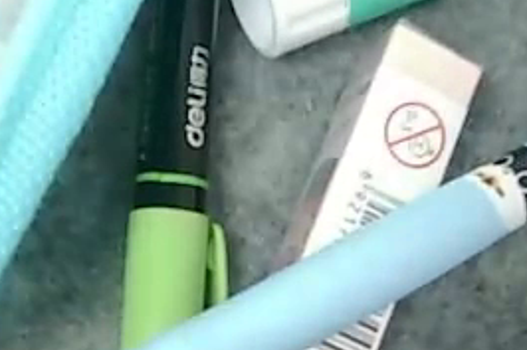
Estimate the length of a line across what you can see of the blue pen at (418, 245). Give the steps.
Real size ≈ 1.1 cm
Edges: (398, 208), (436, 277)
Apparent size = √((436 - 398)² + (277 - 208)²) = 79 px
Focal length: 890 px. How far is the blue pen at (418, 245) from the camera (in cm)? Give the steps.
Depth = focal length × real size / apparent size = 890 × 1.1 / 79 = 12.4 cm
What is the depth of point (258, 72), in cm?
14.2
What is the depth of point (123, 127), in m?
0.137
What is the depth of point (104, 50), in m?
0.113
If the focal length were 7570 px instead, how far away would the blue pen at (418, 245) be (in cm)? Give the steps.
Depth = focal length × real size / apparent size = 7570 × 1.1 / 79 = 105.4 cm
